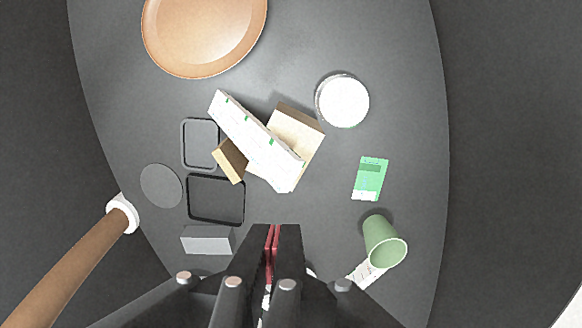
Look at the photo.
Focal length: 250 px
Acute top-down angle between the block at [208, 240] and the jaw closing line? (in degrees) 4
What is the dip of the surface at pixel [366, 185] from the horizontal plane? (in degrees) 0
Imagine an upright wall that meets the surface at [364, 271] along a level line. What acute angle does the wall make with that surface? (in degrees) 1
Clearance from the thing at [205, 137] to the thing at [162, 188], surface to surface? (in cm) 3
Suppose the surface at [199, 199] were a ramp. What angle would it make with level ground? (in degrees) 0
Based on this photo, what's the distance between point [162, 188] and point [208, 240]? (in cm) 14
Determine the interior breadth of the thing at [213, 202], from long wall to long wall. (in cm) 10
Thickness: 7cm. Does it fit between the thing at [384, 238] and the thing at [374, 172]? nope
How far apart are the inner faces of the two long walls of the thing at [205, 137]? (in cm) 6
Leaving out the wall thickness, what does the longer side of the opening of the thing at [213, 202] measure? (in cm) 11
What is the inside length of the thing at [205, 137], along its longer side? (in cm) 8
